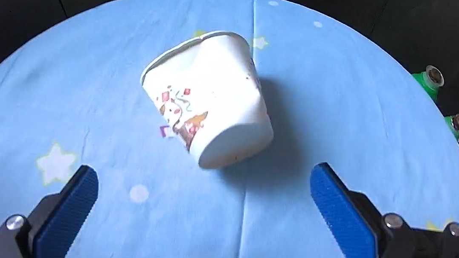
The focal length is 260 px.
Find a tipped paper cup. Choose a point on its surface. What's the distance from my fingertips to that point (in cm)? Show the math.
Where the fingertips would meet: pixel (207, 164), depth ≈ 12.9 cm
Tipped paper cup: pixel (211, 100), depth ≈ 15.6 cm
Forward = object depth - fingertip depth = 15.6 - 12.9 = 2.7 cm
Right of the fingertips ≈ 0.3 cm
Down from the fingertips ≈ -3.1 cm
Total distance = √(forward² + right² + down²) = √(2.7² + 0.3² + (-3.1)²) = 4.1 cm
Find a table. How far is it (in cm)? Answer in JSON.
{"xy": [290, 256], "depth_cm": 13.7}
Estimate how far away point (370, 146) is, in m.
0.178
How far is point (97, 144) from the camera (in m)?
0.185
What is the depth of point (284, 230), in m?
0.148
